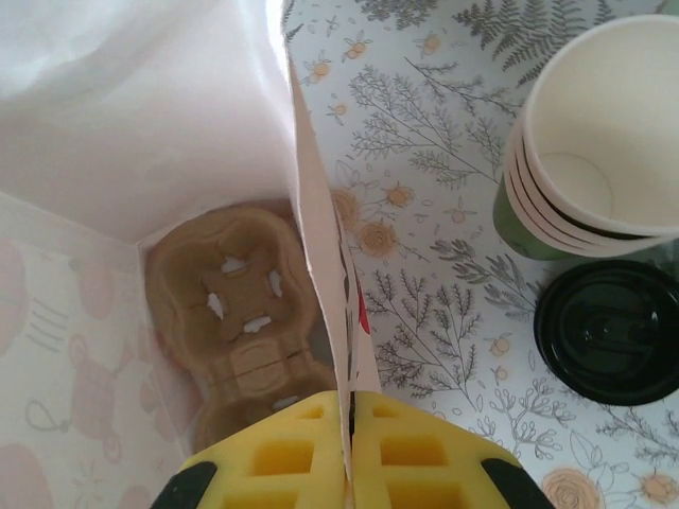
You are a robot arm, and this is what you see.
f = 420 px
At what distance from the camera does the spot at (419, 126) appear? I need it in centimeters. It's roughly 33.3 centimeters from the lens.
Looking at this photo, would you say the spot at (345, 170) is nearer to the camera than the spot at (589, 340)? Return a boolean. False
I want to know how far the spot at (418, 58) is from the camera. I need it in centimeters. Roughly 34.2 centimeters from the viewpoint.
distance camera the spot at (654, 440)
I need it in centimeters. Somewhere near 27.1 centimeters.
